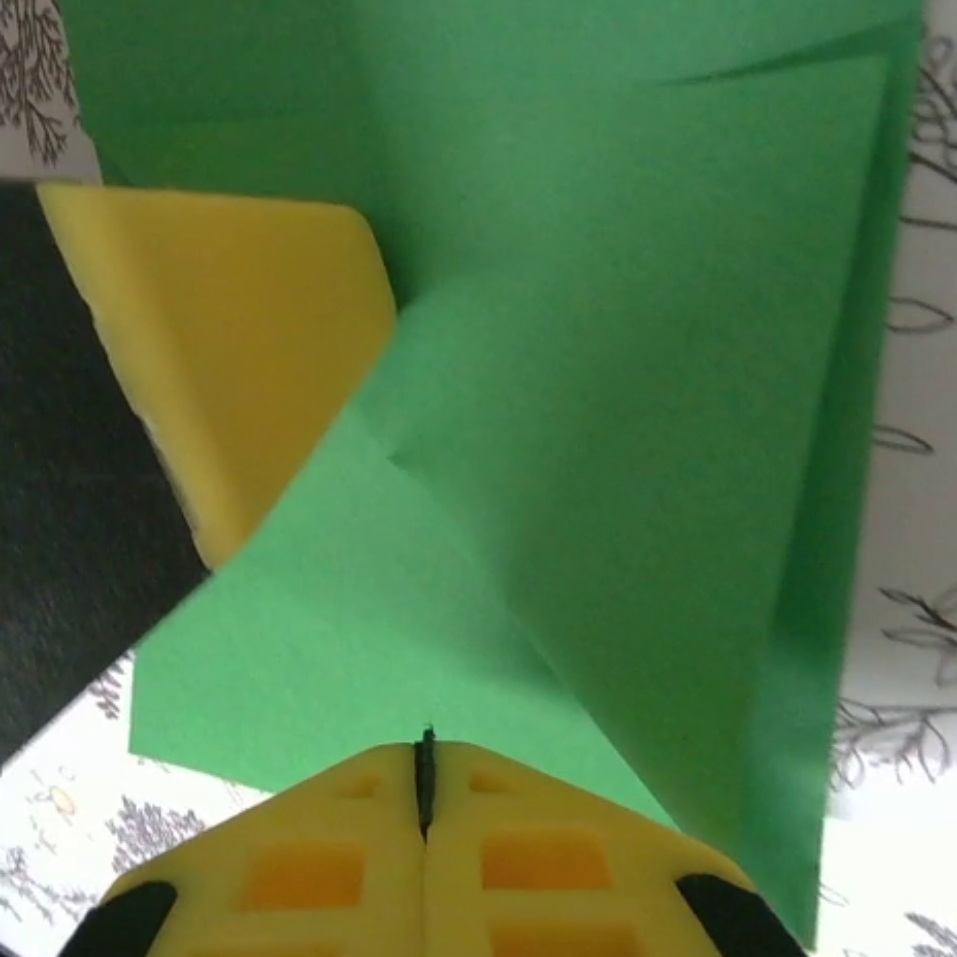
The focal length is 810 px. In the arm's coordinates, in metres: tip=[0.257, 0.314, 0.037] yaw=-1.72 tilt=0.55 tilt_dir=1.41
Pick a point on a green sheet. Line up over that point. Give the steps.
Green sheet: at (562, 547)
Going straight down, the gripper lands at: (513, 666)
Gap right in the image ≈ 0.006 m
Gap up in the image ≈ 0.021 m
Image right, in the arm's axes = (cos(yaw), sin(yaw)) = (cos(-1.72), sin(-1.72)) = (-0.149, -0.989)
Image up, in the arm's axes = (-sin(yaw), cos(yaw)) = (0.989, -0.149)
Move = gap right × image right + gap up × image up = 0.006 × (-0.149, -0.989) + 0.021 × (0.989, -0.149) = (0.020, -0.009) m
Target = tip + move = (0.257, 0.314) + (0.020, -0.009) = (0.277, 0.305) m
Length of the move = √(0.020² + (-0.009)²) = 0.022 m
Lined up already (within 0.02 m)? 0.022 ≥ 0.02, so no
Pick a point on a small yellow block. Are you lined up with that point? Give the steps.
Small yellow block: at (240, 310)
Going straight down, the gripper lands at: (513, 666)
Gap right in the image ≈ -0.015 m
Gap up in the image ≈ 0.054 m
Image right, in the arm's axes = (cos(yaw), sin(yaw)) = (cos(-1.72), sin(-1.72)) = (-0.149, -0.989)
Image up, in the arm's axes = (-sin(yaw), cos(yaw)) = (0.989, -0.149)
Move = gap right × image right + gap up × image up = -0.015 × (-0.149, -0.989) + 0.054 × (0.989, -0.149) = (0.056, 0.007) m
Target = tip + move = (0.257, 0.314) + (0.056, 0.007) = (0.313, 0.321) m
Length of the move = √(0.056² + 0.007²) = 0.056 m
Lined up (within 0.02 m)? 0.056 ≥ 0.02, so no
